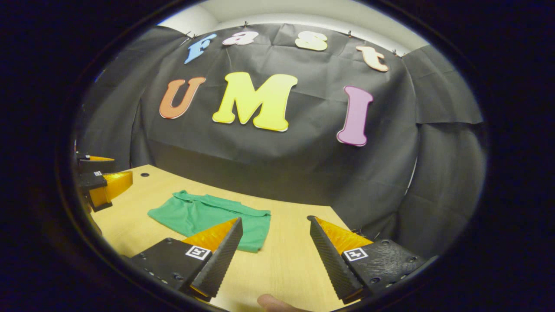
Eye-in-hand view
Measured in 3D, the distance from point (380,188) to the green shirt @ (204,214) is 77 cm.
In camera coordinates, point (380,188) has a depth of 53 cm.
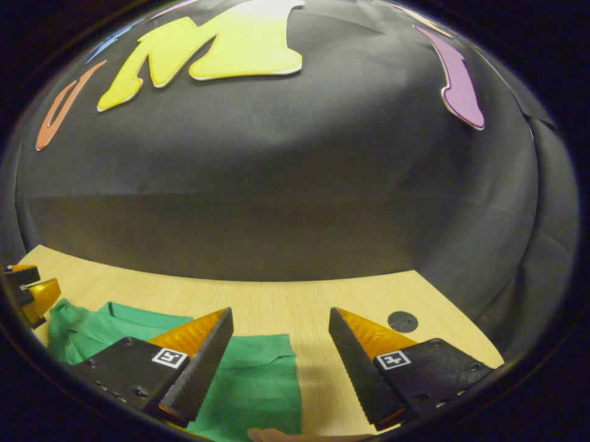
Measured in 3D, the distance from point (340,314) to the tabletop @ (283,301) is 17 cm.
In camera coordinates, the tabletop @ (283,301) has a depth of 28 cm.
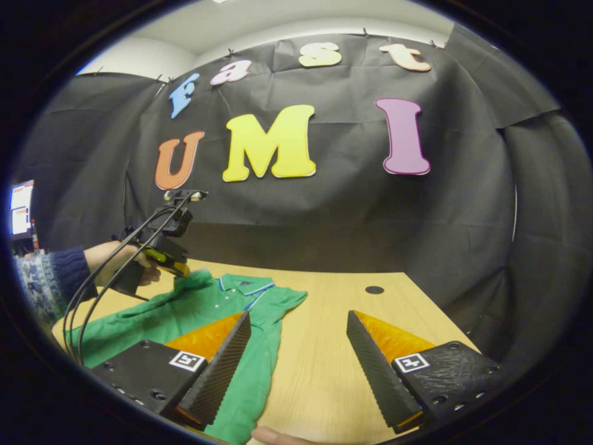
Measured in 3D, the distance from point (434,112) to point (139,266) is 91 cm.
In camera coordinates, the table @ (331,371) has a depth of 21 cm.
